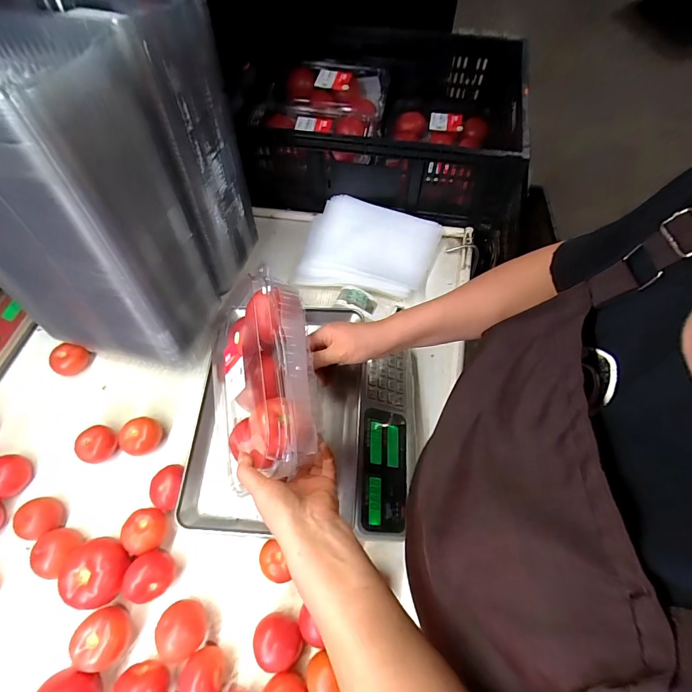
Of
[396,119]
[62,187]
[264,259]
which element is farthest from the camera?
[396,119]

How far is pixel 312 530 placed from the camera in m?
0.36

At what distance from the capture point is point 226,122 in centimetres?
67.7

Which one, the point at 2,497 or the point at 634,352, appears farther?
the point at 2,497

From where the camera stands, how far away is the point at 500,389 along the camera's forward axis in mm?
328

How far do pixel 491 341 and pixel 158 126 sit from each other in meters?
0.51

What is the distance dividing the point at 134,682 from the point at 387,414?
489 mm

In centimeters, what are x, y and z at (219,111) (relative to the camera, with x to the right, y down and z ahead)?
(-21.2, -39.4, 64.7)

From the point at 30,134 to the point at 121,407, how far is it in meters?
0.50

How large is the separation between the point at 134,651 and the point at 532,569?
637mm

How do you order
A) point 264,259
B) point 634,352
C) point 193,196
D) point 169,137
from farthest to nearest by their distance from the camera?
point 264,259 > point 193,196 > point 169,137 > point 634,352

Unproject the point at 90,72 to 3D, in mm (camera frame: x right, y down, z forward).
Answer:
(-265, -284, 400)

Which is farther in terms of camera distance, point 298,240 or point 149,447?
point 298,240

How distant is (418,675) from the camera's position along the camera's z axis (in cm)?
28.6

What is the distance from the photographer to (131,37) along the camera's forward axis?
447mm

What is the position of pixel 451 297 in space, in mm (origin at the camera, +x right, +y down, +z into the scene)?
(136, -62, 496)

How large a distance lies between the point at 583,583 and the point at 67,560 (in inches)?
26.15

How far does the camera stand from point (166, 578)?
0.56m

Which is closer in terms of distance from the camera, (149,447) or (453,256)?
(149,447)

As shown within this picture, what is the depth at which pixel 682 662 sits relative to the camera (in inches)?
5.47

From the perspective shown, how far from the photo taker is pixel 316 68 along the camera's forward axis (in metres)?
0.98

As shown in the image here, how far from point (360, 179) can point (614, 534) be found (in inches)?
30.98

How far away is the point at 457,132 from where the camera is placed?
0.98 meters
